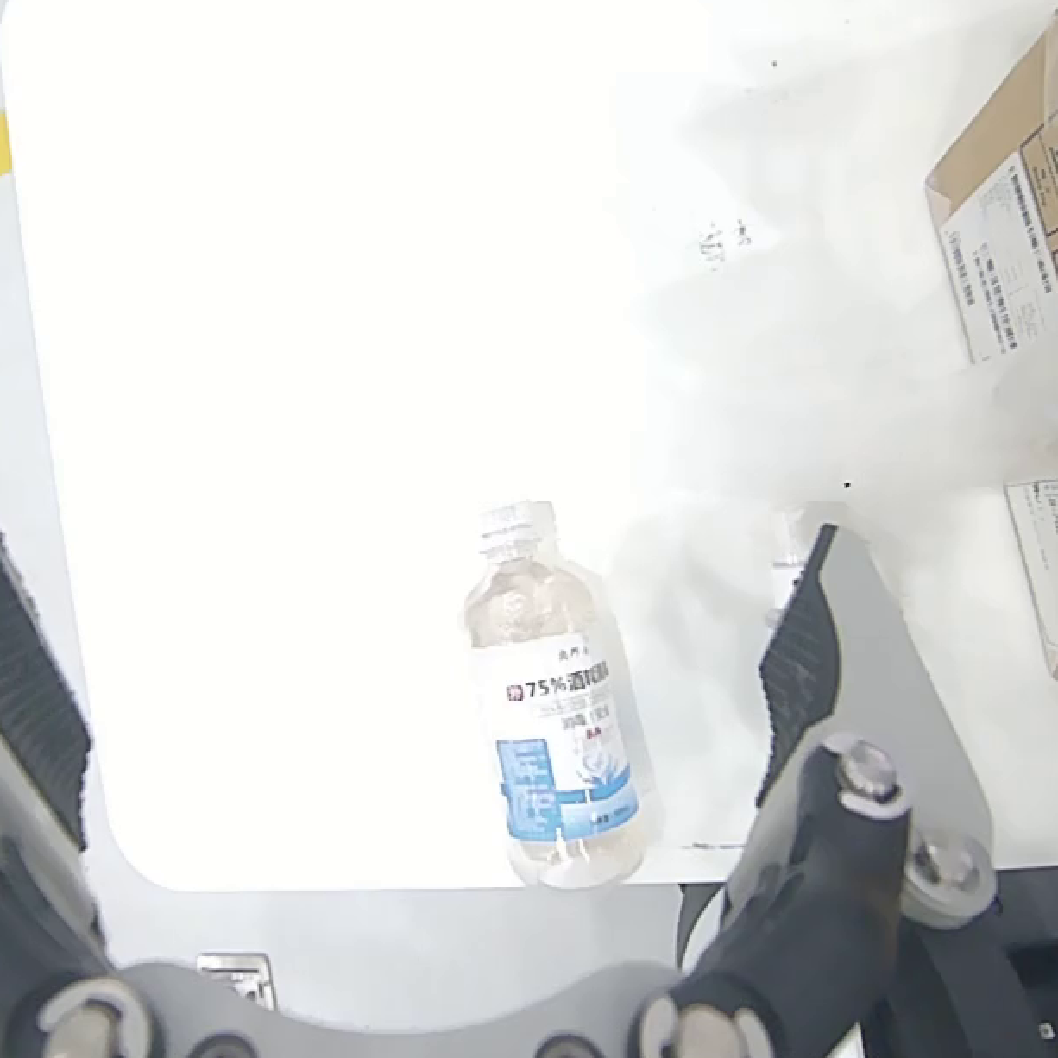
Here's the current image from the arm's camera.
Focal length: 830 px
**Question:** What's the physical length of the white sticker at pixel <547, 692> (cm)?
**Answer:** 9.0 cm

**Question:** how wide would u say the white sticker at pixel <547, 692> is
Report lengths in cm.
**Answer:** 5.8 cm

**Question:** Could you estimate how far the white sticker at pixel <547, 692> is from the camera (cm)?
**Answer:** 37.1 cm

